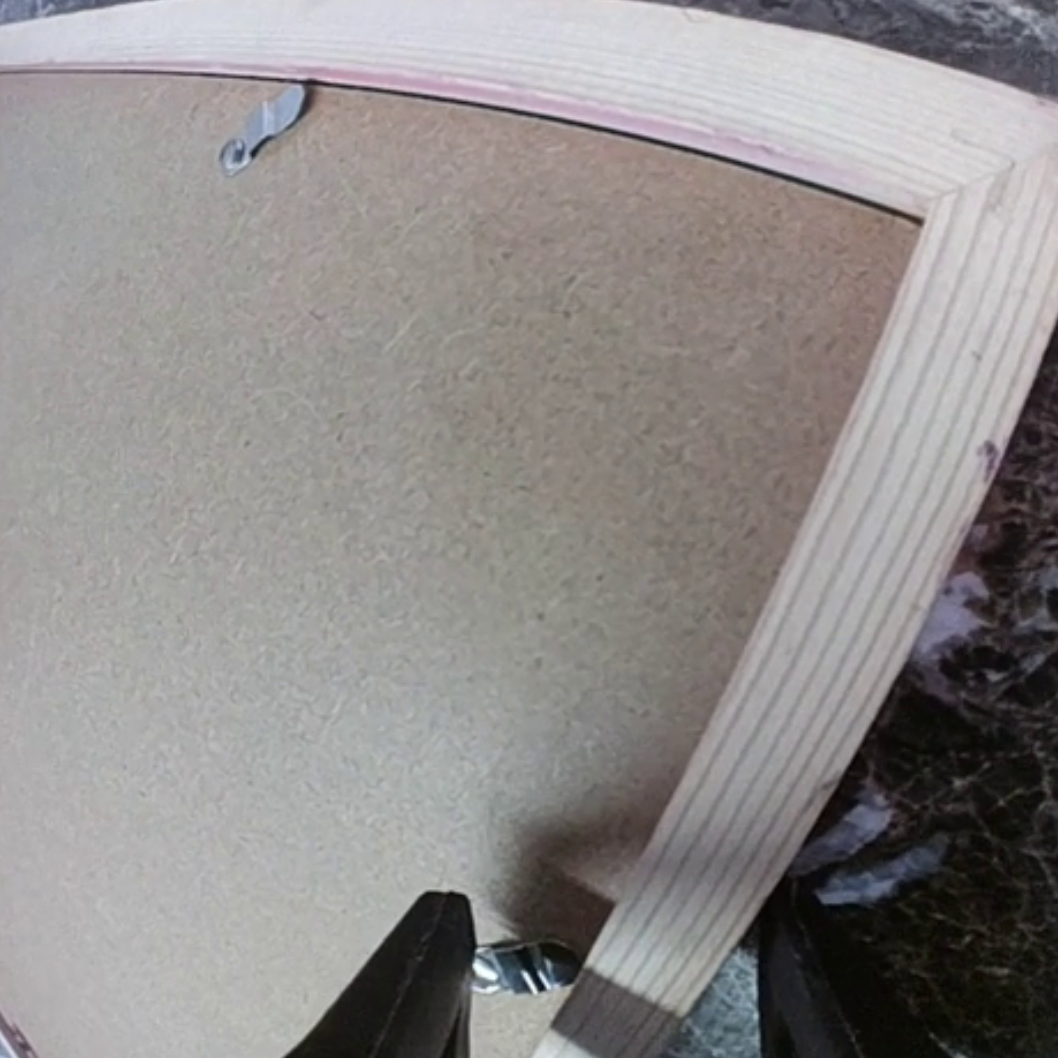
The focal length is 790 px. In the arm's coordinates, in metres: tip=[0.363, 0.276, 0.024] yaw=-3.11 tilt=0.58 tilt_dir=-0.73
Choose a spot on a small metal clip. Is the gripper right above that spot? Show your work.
Small metal clip: pixel (277, 111)
Spot straight below the gripper: (616, 927)
Error right in the picture ≈ -0.064 m
Error up in the picture ≈ 0.122 m
Picture right, in the arm's axes = (cos(yaw), sin(yaw)) = (cos(-3.11), sin(-3.11)) = (-1.000, -0.032)
Picture up, in the arm's axes = (-sin(yaw), cos(yaw)) = (0.032, -1.000)
Move = error right · picture right + error up · picture up = -0.064 · (-1.000, -0.032) + 0.122 · (0.032, -1.000) = (0.068, -0.120) m
Target = tip + move = (0.363, 0.276) + (0.068, -0.120) = (0.431, 0.156) m
Distance to move = √(0.068² + (-0.120)²) = 0.138 m
Lined up (within 0.02 m)? 0.138 ≥ 0.02, so no
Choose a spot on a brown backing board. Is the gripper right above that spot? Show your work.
Brown backing board: pixel (369, 473)
Spot straight below the gripper: (616, 927)
Error right in the picture ≈ -0.041 m
Error up in the picture ≈ 0.058 m
Picture right, in the arm's axes = (cos(yaw), sin(yaw)) = (cos(-3.11), sin(-3.11)) = (-1.000, -0.032)
Picture up, in the arm's axes = (-sin(yaw), cos(yaw)) = (0.032, -1.000)
Move = error right · picture right + error up · picture up = -0.041 · (-1.000, -0.032) + 0.058 · (0.032, -1.000) = (0.043, -0.057) m
Target = tip + move = (0.363, 0.276) + (0.043, -0.057) = (0.406, 0.219) m
Distance to move = √(0.043² + (-0.057)²) = 0.071 m
Lined up (within 0.02 m)? 0.071 ≥ 0.02, so no
